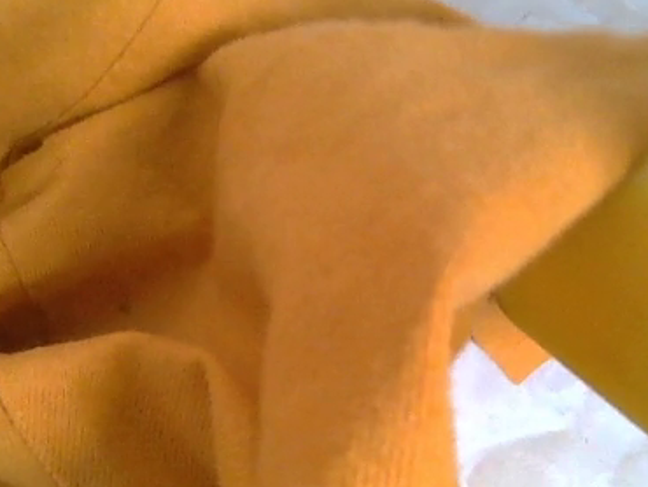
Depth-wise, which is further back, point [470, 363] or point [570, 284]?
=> point [470, 363]
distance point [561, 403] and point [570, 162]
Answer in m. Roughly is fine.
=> 0.14
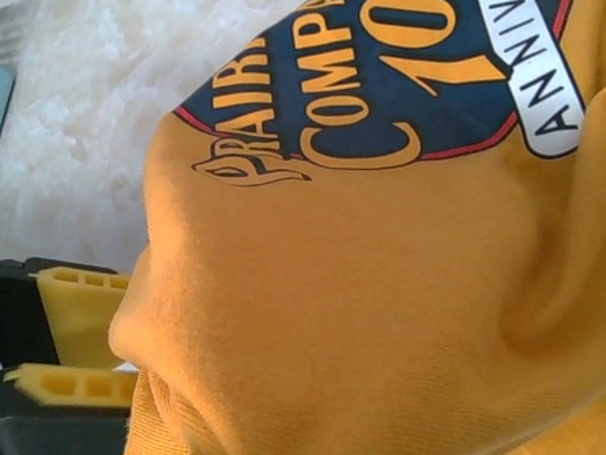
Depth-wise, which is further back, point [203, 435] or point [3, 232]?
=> point [3, 232]
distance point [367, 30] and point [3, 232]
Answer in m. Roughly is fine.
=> 0.39
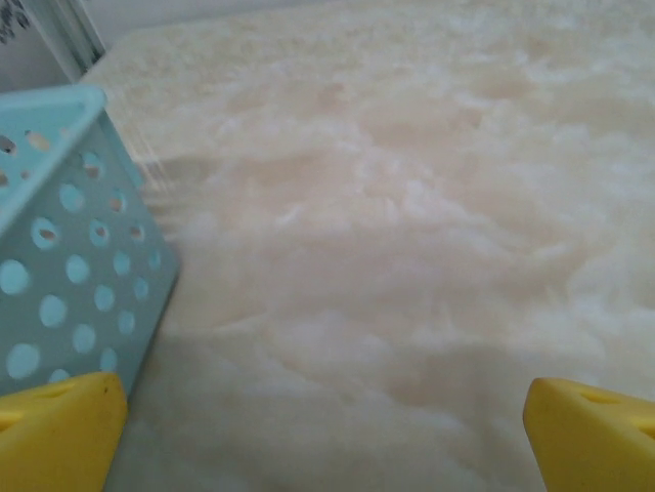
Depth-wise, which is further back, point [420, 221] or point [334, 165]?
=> point [334, 165]
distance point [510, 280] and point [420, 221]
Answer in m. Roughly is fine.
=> 0.05
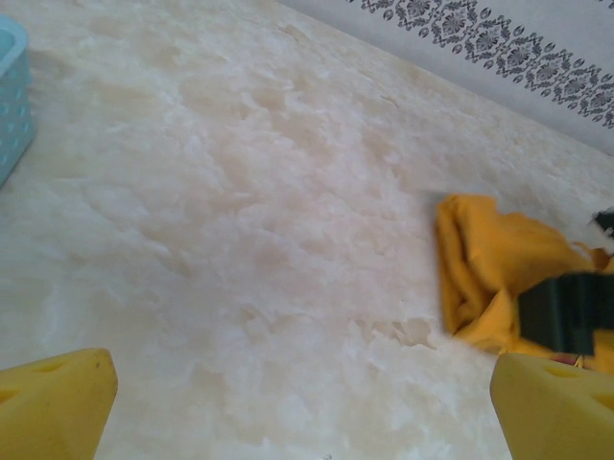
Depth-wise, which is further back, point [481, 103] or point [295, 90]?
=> point [481, 103]
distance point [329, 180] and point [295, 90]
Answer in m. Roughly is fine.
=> 0.13
